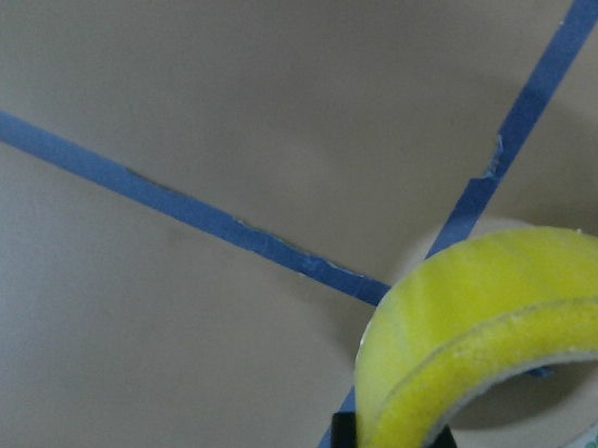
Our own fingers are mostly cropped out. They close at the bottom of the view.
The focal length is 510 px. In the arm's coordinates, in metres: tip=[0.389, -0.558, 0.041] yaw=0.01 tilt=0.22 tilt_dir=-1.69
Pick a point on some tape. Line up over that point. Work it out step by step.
Tape: at (506, 303)
Where the gripper would land: (387, 443)
Error right in the picture ≈ 0.027 m
Error up in the picture ≈ 0.058 m
Picture right, in the arm's axes = (cos(yaw), sin(yaw)) = (cos(0.01), sin(0.01)) = (1.000, 0.010)
Picture up, in the arm's axes = (-sin(yaw), cos(yaw)) = (-0.010, 1.000)
Move = error right × picture right + error up × picture up = 0.027 × (1.000, 0.010) + 0.058 × (-0.010, 1.000) = (0.026, 0.058) m
New position = tip + move = (0.389, -0.558) + (0.026, 0.058) = (0.415, -0.500) m
Distance to move = √(0.026² + 0.058²) = 0.064 m
Already lined up (within 0.02 m)? 0.064 ≥ 0.02, so no
